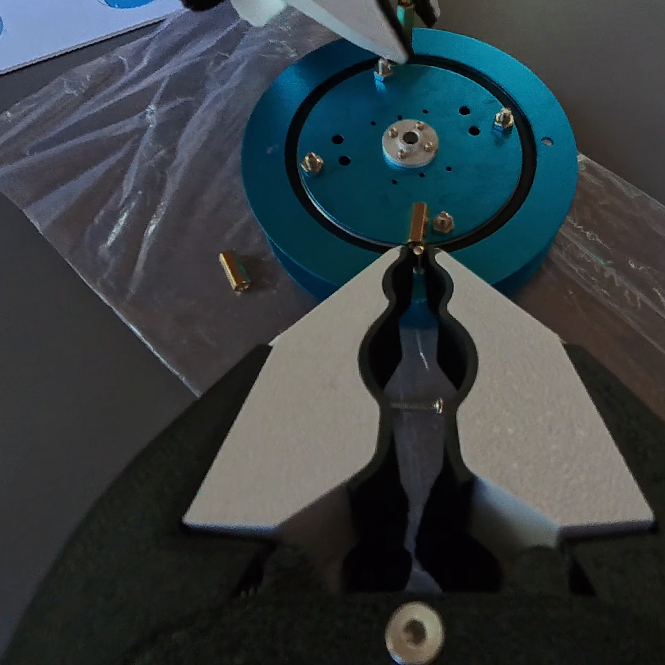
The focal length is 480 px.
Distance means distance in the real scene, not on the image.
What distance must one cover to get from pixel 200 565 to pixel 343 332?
49mm

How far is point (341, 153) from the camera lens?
0.170 metres

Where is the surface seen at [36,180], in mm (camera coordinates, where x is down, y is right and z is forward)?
(-62, -114, 214)

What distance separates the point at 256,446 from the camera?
3.14 inches

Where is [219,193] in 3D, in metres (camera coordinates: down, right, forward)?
(-0.056, -0.042, 0.201)

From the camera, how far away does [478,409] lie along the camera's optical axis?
7.9 cm

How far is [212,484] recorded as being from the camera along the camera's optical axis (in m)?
0.075

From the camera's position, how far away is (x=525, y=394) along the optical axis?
0.080 metres

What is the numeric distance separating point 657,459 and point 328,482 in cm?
4.9

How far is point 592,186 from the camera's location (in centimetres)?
17.8

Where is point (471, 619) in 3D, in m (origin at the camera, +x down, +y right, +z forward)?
(0.030, 0.015, 0.051)

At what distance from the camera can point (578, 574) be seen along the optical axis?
2.22 inches

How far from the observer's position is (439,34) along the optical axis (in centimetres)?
18.2

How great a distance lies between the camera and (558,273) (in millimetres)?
168
